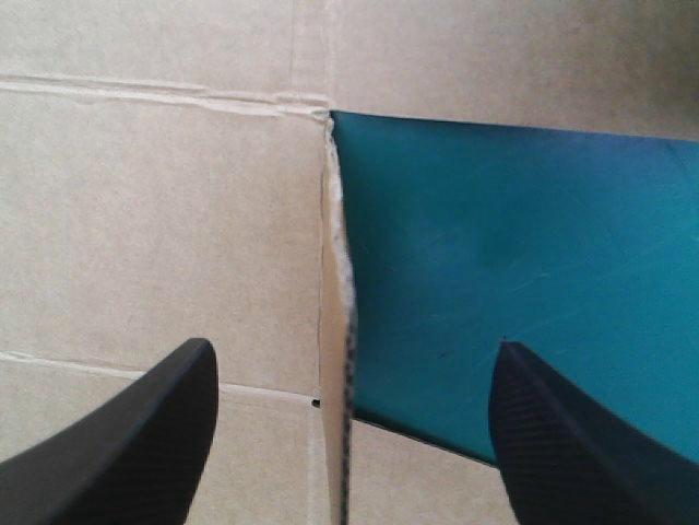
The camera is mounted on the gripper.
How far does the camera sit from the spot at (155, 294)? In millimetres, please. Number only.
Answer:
176
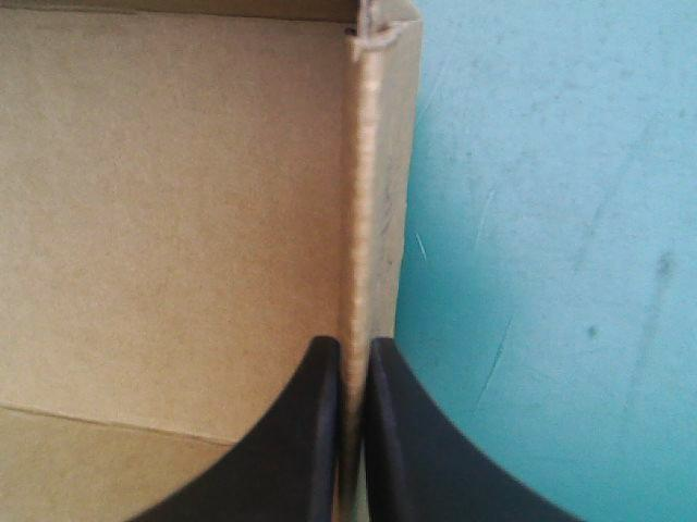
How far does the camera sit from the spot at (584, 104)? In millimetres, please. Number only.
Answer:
213
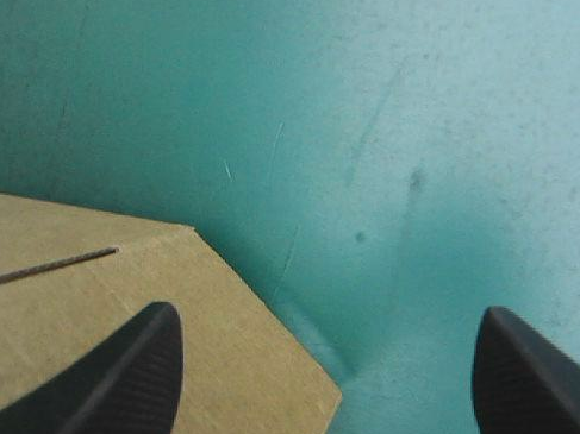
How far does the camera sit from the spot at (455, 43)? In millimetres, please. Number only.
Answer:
265
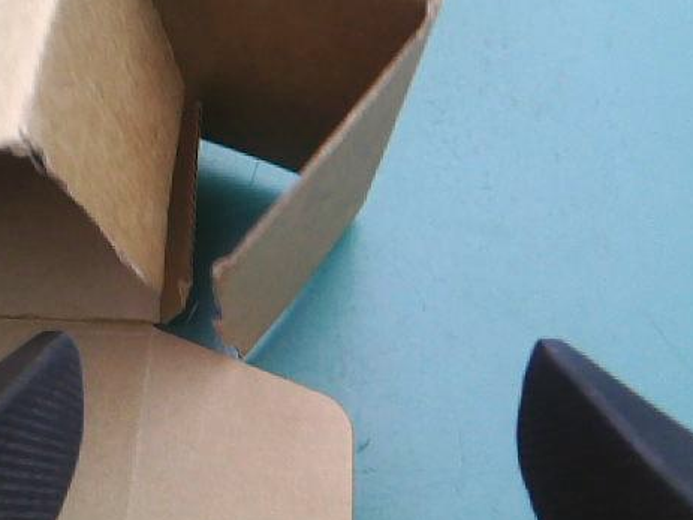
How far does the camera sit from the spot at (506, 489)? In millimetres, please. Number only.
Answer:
357
